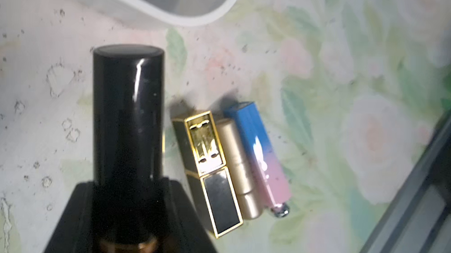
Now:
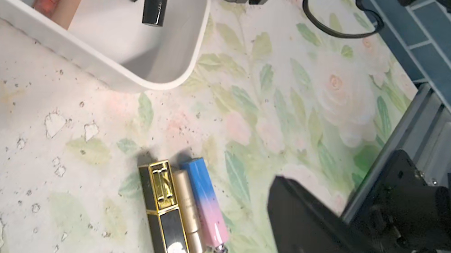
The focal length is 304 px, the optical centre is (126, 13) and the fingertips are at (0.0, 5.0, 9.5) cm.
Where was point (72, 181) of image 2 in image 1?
[89, 146]
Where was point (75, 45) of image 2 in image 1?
out of view
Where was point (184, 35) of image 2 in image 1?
out of view
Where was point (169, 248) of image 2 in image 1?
[216, 214]
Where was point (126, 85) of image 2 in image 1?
[148, 22]
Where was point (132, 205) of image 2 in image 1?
[167, 165]
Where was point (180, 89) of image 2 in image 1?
[219, 19]
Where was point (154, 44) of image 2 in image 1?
out of view
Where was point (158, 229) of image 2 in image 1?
[201, 193]
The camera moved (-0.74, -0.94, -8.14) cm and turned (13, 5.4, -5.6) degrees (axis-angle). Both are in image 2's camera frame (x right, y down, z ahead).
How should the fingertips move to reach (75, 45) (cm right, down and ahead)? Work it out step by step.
Match in image 1: out of view, so can't triangulate
Estimated depth ≈ 25.6 cm
Right of the camera ≈ -4.3 cm
Down from the camera ≈ 2.5 cm
From the fingertips = (right, down, depth) − fingertips = (-4.3, 2.5, 25.6) − (0.0, 5.0, 9.5) = (-4.3, -2.5, 16.1) cm
Would the fingertips close on that exact spot? no
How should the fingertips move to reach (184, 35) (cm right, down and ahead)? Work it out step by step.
Match in image 1: out of view, so can't triangulate
Estimated depth ≈ 32.6 cm
Right of the camera = (x − centre x) × depth ÷ focal length = (184 − 126) × 32.6 ÷ 304 = 6.2 cm
Down from the camera = (y − centre y) × depth ÷ focal length = (35 − 13) × 32.6 ÷ 304 = 2.4 cm
From the fingertips = (right, down, depth) − fingertips = (6.2, 2.4, 32.6) − (0.0, 5.0, 9.5) = (6.2, -2.6, 23.1) cm
Would the fingertips close on that exact spot? no
